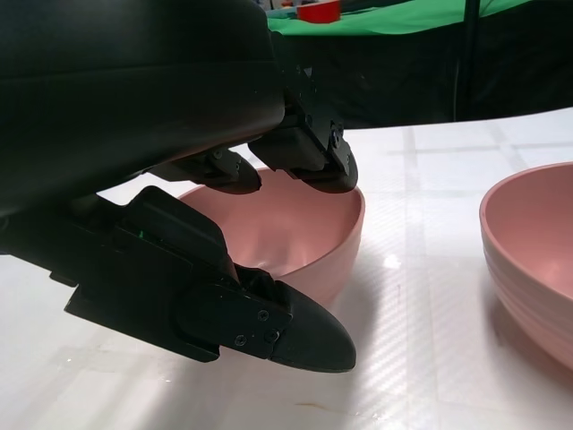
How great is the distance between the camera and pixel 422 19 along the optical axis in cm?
68.1

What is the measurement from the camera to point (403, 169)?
1.125ft

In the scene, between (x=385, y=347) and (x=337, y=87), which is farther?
(x=337, y=87)

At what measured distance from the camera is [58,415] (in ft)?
0.557

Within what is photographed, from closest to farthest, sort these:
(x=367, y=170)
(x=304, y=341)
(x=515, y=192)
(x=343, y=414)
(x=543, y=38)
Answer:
1. (x=304, y=341)
2. (x=343, y=414)
3. (x=515, y=192)
4. (x=367, y=170)
5. (x=543, y=38)

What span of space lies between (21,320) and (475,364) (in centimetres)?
27.5

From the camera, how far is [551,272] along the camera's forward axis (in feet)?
0.589

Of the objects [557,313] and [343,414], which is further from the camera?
[343,414]

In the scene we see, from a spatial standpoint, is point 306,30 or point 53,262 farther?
point 306,30

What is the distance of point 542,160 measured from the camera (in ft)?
1.031

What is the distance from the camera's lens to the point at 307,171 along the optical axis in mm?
139

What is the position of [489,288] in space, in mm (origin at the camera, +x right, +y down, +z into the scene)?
(109, 40, 194)

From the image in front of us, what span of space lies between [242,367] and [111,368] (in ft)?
0.240

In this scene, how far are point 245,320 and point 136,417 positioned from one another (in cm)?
10.9

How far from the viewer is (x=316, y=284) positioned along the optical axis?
15.1 cm

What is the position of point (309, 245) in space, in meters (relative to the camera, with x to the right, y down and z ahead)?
(0.011, 0.019, 0.223)

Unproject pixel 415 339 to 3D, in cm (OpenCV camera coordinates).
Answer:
(6.1, 6.1, 17.3)

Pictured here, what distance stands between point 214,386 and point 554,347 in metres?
0.146

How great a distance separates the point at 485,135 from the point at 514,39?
1.371 feet

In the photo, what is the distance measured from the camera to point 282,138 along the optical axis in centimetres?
11.7

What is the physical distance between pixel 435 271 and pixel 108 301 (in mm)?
184

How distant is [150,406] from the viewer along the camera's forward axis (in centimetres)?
16.5

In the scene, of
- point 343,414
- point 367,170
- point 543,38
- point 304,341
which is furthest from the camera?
point 543,38
